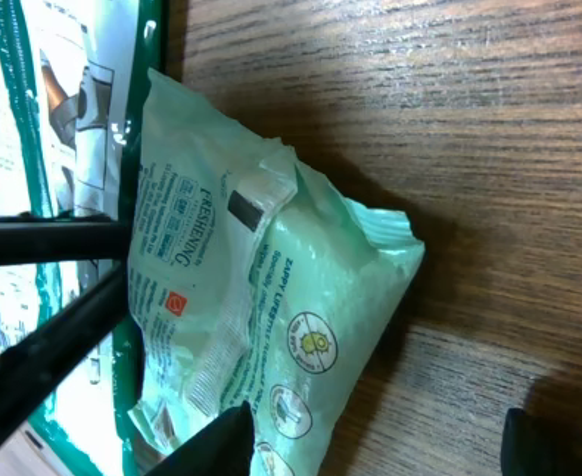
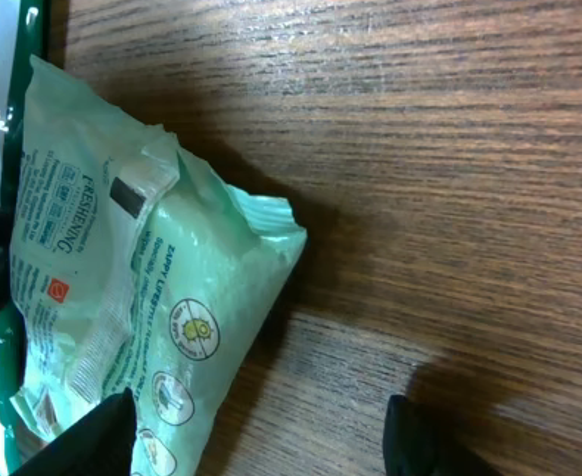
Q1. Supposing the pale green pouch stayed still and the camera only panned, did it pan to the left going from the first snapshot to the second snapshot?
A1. No.

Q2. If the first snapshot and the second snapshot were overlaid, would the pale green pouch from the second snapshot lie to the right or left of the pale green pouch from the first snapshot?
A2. Left.

